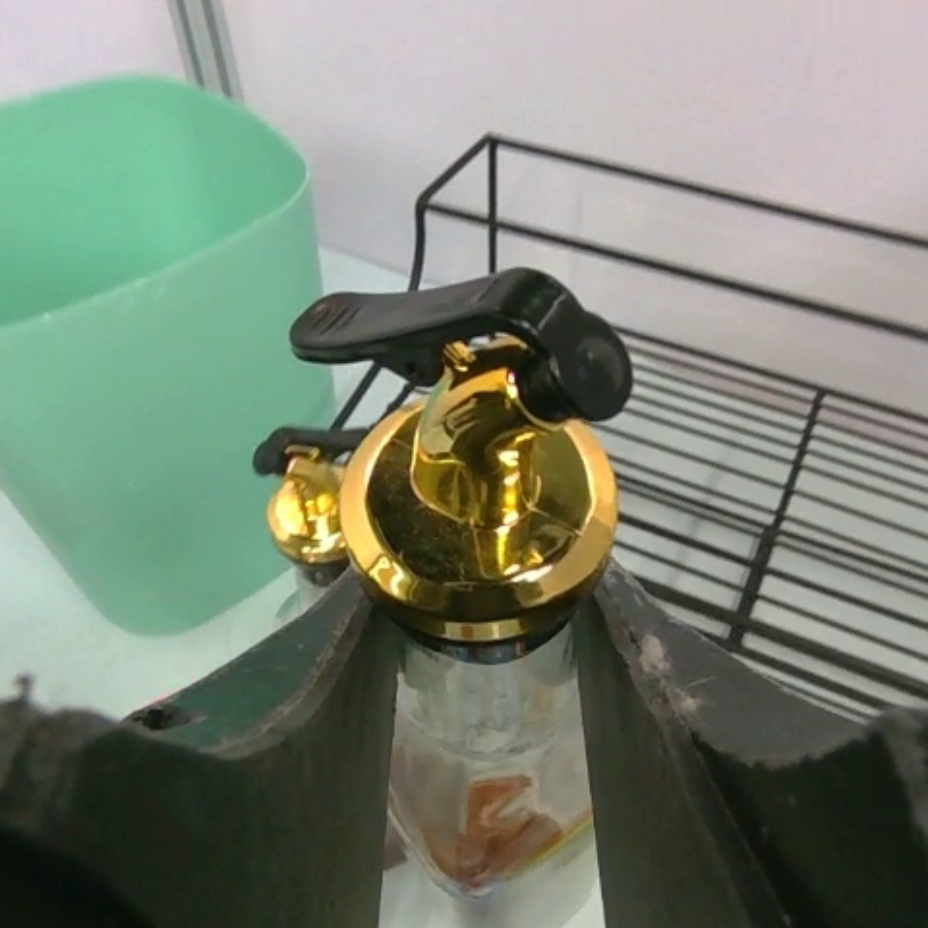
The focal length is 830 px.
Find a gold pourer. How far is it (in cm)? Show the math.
Position in the image: (476, 501)
Endpoints: (451, 286), (501, 640)
Span in the image = √((501 - 451)² + (640 - 286)²) = 358 px
True span ≈ 4.6 cm
Depth = focal length · true span / span in the image = 830 · 4.6 / 358 = 10.7 cm
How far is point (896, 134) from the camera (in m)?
0.498
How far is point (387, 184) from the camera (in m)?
0.722
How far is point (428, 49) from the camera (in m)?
0.615
